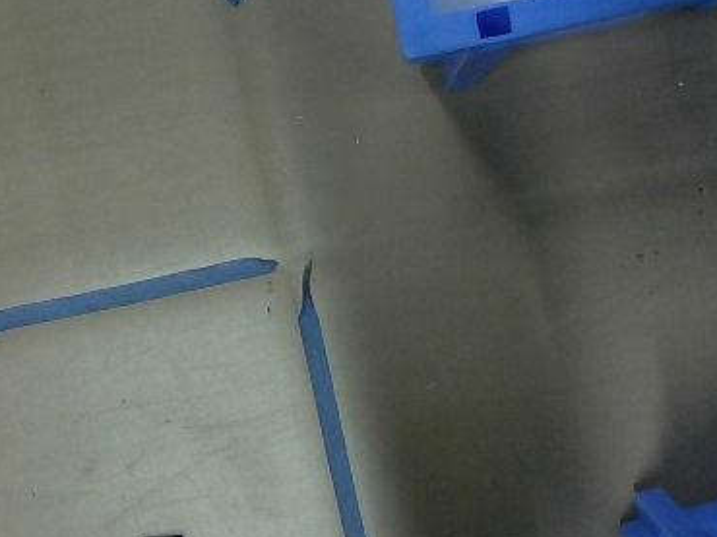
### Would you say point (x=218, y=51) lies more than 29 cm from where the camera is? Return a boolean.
true

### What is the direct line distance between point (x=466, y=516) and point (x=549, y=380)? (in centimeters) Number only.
7.8

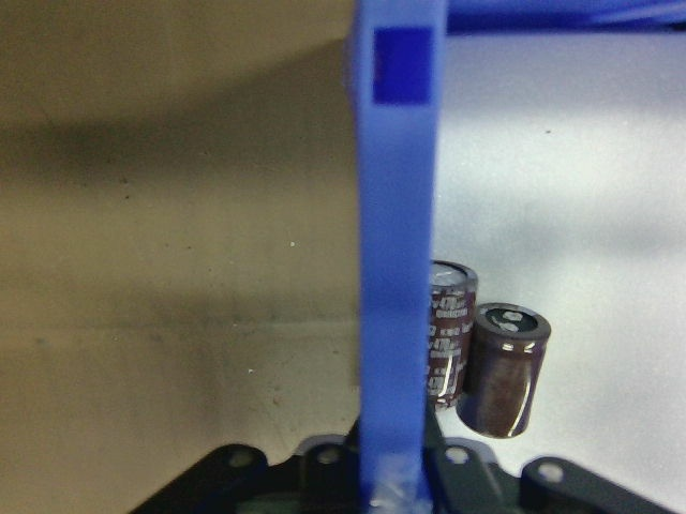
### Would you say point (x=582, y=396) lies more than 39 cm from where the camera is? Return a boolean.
false

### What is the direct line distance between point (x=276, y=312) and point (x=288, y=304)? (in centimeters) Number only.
0.8

